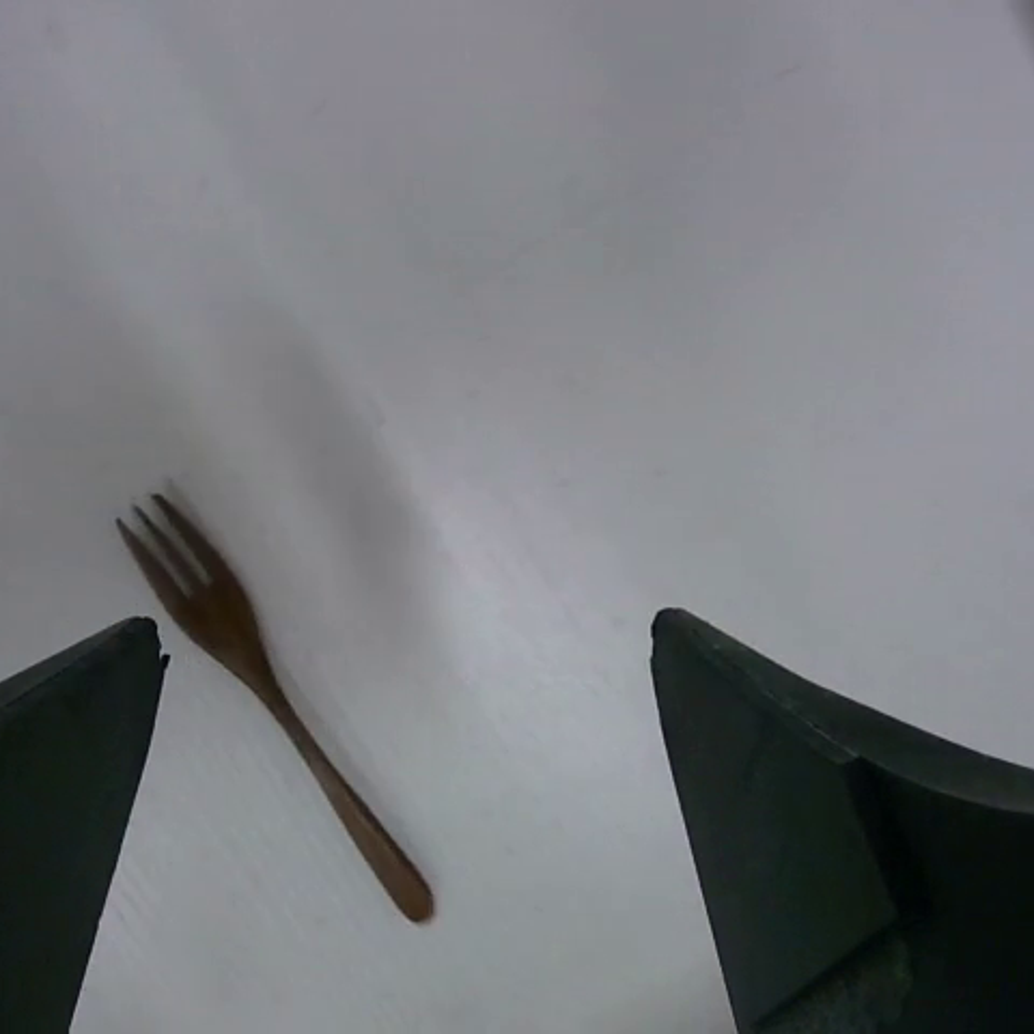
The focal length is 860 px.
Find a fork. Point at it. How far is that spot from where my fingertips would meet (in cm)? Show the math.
Where the fingertips would meet: at (405, 633), depth ≈ 14.9 cm
Fork: at (199, 591), depth ≈ 27.8 cm
Forward = object depth − fingertip depth = 27.8 − 14.9 = 12.9 cm
Right of the fingertips ≈ -7.2 cm
Down from the fingertips ≈ 0.3 cm
Distance = √(forward² + right² + down²) = √(12.9² + (-7.2)² + 0.3²) = 14.8 cm
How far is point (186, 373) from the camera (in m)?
0.274
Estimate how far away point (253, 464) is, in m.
0.279
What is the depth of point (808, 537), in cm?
31.1
